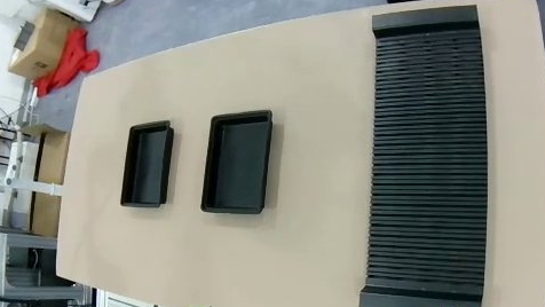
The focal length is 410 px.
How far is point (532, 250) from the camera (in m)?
0.538
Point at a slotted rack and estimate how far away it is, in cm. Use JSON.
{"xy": [426, 159], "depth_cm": 60.1}
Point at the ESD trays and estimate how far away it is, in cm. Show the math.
Pixel: (238, 162)
Opposite edges: (232, 212), (242, 112)
Size in pixels = √((242 − 232)² + (212 − 112)²) = 100 px
Physical size ≈ 18.9 cm
Depth = focal length × physical size ÷ size in pixels = 410 × 18.9 ÷ 100 = 77.5 cm
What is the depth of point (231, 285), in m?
0.748
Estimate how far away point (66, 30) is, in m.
2.537
